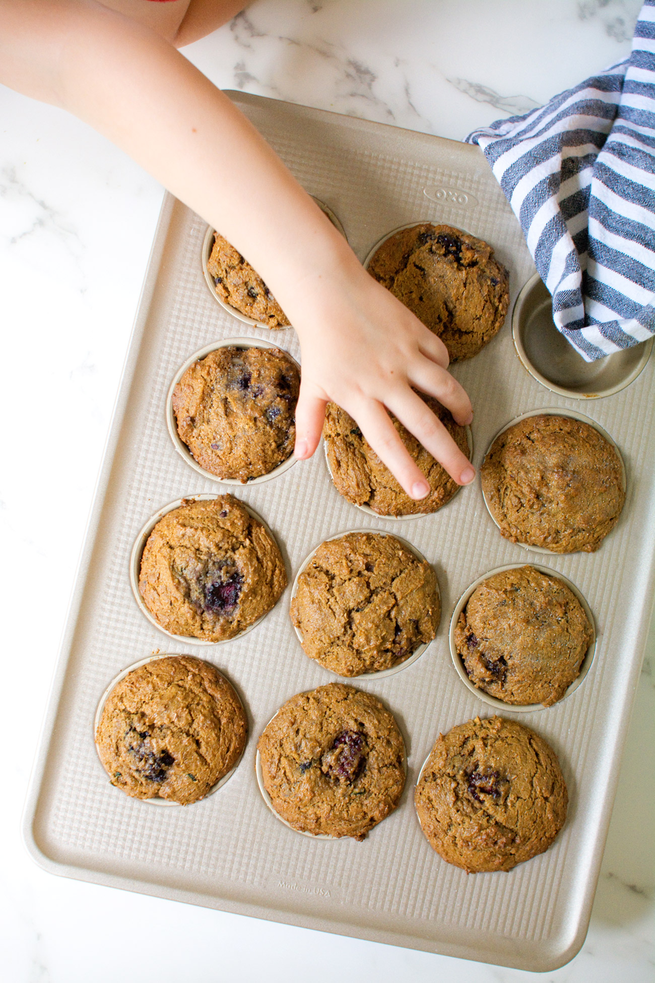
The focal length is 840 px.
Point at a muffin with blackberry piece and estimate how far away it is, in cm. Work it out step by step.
Pixel: (332, 761)
Edge pixels: (320, 686), (346, 836)
Size in pixels = √((346 − 320)² + (836 − 686)²) = 152 px
Actual size ≈ 7.2 cm
Depth = focal length × actual size ÷ size in pixels = 840 × 7.2 ÷ 152 = 39.8 cm
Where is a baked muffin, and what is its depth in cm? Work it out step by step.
Pixel: (491, 795)
Edge pixels: (460, 866), (520, 725)
Size in pixels = √((520 − 460)² + (866 − 725)²) = 153 px
Actual size ≈ 7.3 cm
Depth = focal length × actual size ÷ size in pixels = 840 × 7.3 ÷ 153 = 40.1 cm
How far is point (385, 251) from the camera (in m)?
0.411
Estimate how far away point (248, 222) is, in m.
0.349
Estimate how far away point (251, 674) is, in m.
0.409
